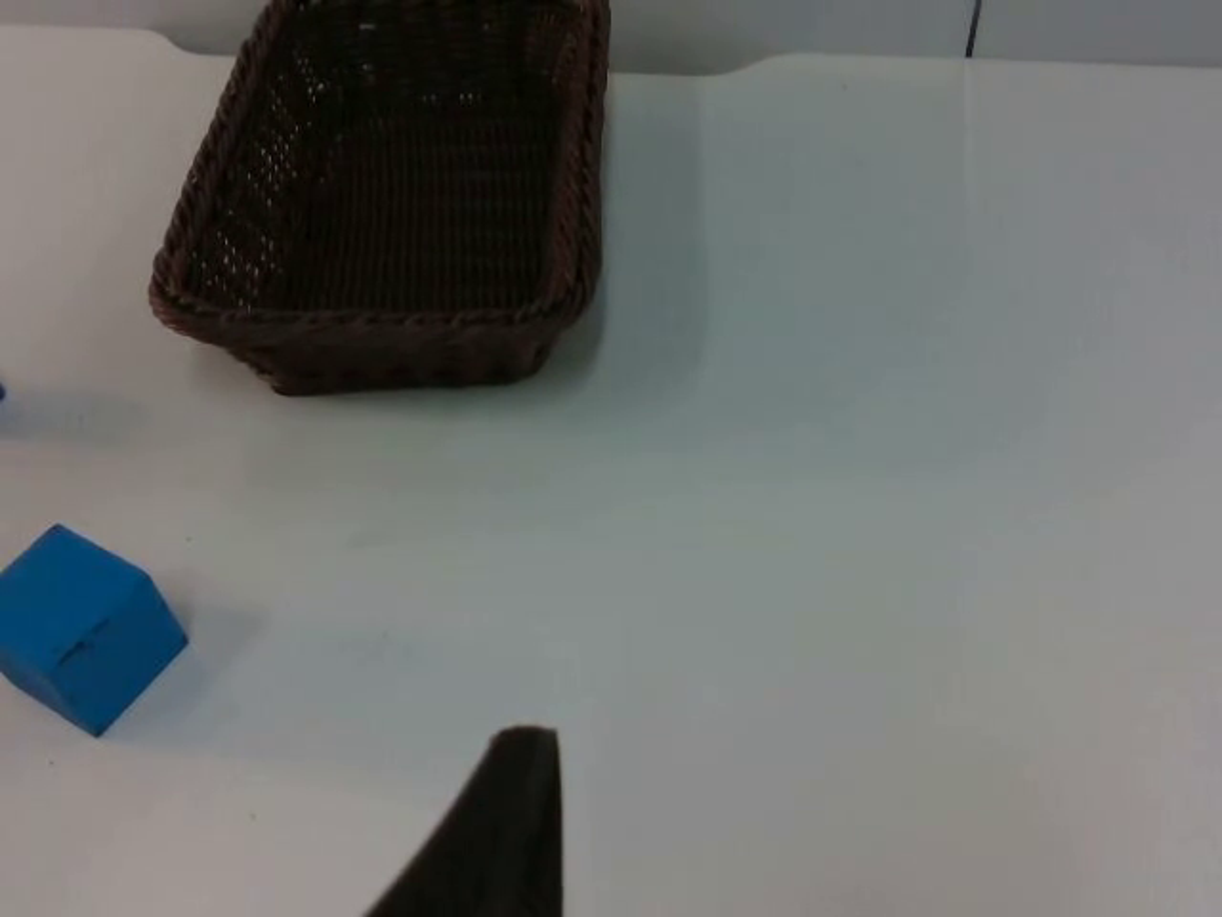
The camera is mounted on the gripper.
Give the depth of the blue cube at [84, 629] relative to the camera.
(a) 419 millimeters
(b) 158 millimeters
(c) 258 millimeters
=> (a)
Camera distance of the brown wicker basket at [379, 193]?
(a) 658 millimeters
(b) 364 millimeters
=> (a)
